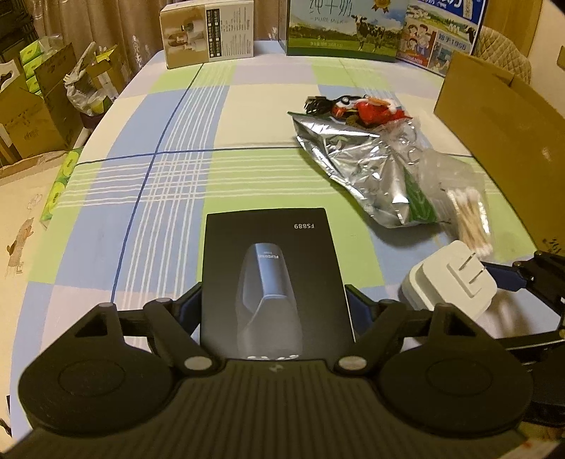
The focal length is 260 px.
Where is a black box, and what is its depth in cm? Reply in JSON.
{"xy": [273, 297], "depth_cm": 11.9}
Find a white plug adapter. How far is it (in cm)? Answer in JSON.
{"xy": [452, 276], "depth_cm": 15.5}
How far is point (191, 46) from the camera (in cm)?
40.8
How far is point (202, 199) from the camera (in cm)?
24.0
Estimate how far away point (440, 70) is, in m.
0.49
